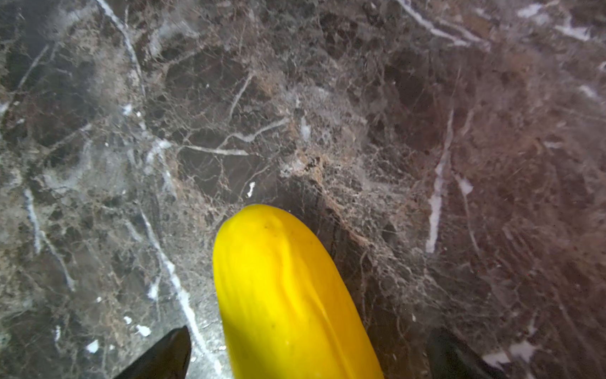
Input: Is it the case that the yellow oblong fruit located at (293, 308) is closer to the camera than pixel (536, 24)? (yes/no)
Output: Yes.
Input: How far off is pixel (544, 138) from whoever took this picture (cm)? Round it. Say it as you would aloud.
Output: Fourteen centimetres.
Input: Between pixel (373, 127) and pixel (372, 4), what's closest to the camera?
Output: Pixel (373, 127).
Input: Which of pixel (581, 33) and pixel (572, 300) is at the greater distance from the camera?
Output: Pixel (581, 33).
